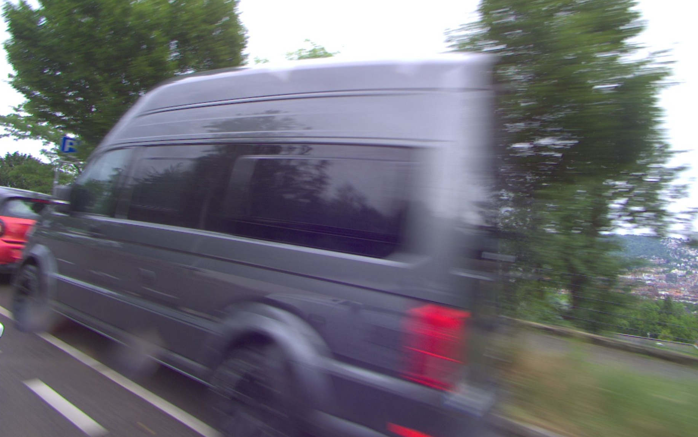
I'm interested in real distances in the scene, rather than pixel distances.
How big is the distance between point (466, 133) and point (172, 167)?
2592 mm

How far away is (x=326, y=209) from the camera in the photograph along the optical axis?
230 centimetres

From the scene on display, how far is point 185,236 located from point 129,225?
87cm

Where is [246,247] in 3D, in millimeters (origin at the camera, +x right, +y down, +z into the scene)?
(-725, 197, 2646)

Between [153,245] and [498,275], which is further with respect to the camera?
[153,245]

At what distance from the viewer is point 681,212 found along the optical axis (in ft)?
28.0

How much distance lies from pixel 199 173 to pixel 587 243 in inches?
396

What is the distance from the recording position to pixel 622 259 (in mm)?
9629

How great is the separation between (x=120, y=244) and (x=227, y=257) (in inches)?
61.0

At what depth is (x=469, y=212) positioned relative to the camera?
2112 millimetres

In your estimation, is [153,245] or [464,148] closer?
[464,148]

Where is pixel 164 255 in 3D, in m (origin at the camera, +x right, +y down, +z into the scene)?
(-1.54, 0.29, 3.12)

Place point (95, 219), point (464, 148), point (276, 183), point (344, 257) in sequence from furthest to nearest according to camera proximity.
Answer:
point (95, 219) → point (276, 183) → point (344, 257) → point (464, 148)

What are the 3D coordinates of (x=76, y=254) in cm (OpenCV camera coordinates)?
(-282, 36, 391)

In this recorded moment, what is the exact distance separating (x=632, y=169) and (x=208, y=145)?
13.7 ft

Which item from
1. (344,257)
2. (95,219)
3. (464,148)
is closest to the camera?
(464,148)

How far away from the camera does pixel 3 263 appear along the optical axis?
5.99 meters

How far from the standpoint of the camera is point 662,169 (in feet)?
28.5

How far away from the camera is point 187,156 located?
3.28 metres

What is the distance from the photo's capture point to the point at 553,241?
9.67m

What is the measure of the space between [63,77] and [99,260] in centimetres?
501

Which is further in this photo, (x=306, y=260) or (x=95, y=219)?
(x=95, y=219)

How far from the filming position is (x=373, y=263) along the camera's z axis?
86.8 inches
